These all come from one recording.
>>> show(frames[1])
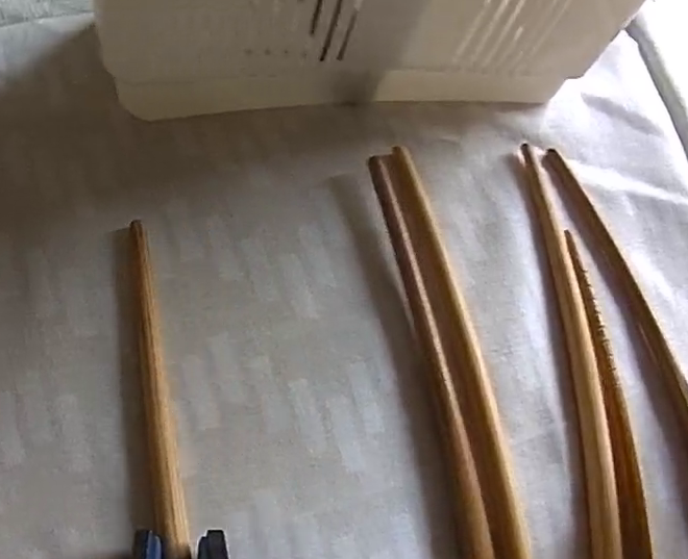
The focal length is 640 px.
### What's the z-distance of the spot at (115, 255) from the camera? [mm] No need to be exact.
~138 millimeters

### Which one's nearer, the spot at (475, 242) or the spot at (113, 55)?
the spot at (113, 55)

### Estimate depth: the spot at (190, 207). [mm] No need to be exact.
~147 millimeters

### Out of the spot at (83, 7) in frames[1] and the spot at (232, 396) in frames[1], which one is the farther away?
the spot at (83, 7) in frames[1]

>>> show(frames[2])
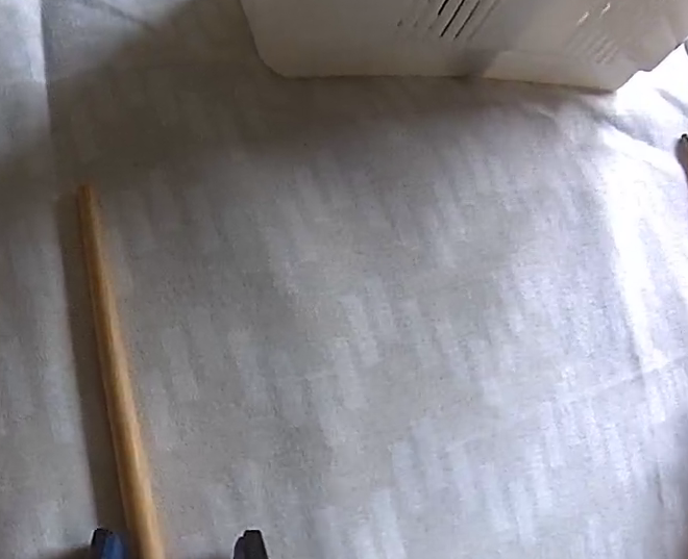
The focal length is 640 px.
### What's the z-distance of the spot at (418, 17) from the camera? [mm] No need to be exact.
~150 millimeters

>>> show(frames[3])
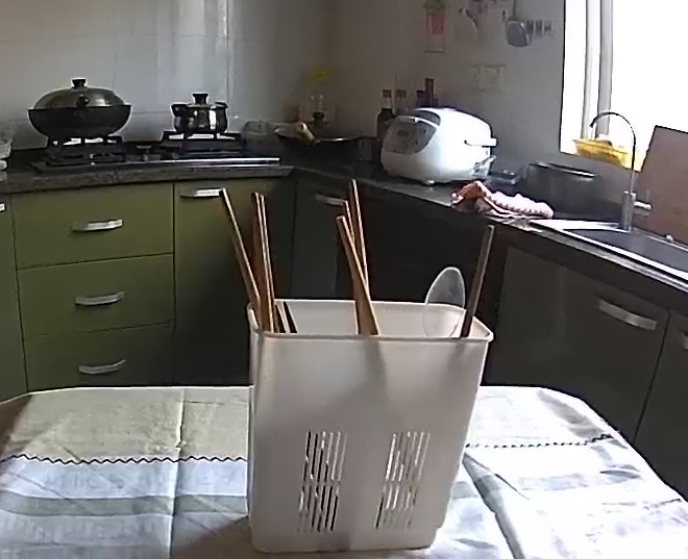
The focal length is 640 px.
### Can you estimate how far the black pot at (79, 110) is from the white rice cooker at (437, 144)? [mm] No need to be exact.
~1015 millimeters

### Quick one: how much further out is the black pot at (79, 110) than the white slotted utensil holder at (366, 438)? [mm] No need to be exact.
~1351 millimeters

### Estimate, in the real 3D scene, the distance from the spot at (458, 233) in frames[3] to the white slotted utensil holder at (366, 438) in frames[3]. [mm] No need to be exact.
~1100 millimeters

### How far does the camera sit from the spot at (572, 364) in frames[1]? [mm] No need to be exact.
~158 millimeters

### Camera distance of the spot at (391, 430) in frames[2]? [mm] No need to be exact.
~140 millimeters

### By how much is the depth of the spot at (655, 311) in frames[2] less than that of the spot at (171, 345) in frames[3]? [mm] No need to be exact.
1770 millimeters

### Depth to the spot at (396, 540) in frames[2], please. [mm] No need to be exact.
~132 millimeters

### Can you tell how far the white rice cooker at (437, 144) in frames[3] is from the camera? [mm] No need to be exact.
~1736 millimeters

